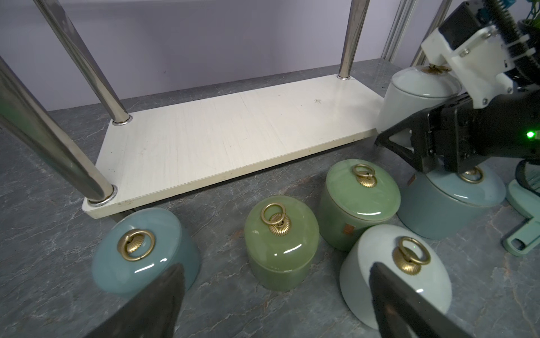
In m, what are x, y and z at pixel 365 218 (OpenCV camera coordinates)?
(0.096, 0.049, 0.194)

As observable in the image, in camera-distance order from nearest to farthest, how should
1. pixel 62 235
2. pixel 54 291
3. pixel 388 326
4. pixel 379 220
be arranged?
pixel 388 326
pixel 379 220
pixel 54 291
pixel 62 235

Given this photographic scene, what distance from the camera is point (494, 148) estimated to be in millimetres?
169

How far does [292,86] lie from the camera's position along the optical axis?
1.355ft

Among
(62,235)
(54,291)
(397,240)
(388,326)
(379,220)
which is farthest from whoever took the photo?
(62,235)

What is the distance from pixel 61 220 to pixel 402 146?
1.614ft

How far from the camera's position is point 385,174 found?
0.218 metres

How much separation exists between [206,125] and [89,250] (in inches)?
8.89

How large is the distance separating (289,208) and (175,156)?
18.6 centimetres

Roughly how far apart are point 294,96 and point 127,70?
0.452 m

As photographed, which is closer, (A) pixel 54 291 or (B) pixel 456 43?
(B) pixel 456 43

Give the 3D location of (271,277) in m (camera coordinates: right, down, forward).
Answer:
(0.000, 0.101, 0.183)

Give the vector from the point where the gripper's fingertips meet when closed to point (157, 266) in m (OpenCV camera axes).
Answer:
(-0.100, 0.030, 0.069)

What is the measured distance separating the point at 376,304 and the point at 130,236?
192mm

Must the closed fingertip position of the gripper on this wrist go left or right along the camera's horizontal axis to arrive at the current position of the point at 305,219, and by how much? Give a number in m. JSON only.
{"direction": "right", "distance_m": 0.032}

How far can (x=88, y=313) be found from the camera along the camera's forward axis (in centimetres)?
20.7

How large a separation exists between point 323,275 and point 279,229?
0.106m

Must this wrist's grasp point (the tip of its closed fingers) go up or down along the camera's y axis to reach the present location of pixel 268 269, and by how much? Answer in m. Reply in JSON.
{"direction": "down", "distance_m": 0.036}

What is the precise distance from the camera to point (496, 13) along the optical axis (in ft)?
0.543

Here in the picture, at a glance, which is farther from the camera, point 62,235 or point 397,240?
point 62,235

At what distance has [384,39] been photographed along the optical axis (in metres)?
0.692

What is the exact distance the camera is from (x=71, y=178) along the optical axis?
0.194 metres

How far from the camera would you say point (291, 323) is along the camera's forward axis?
201 millimetres

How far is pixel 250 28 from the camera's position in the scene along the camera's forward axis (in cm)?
53.4

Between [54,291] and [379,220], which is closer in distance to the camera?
[379,220]

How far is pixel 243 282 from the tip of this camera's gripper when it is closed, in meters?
0.156

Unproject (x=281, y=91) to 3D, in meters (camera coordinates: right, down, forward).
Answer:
(0.020, -0.148, 0.400)
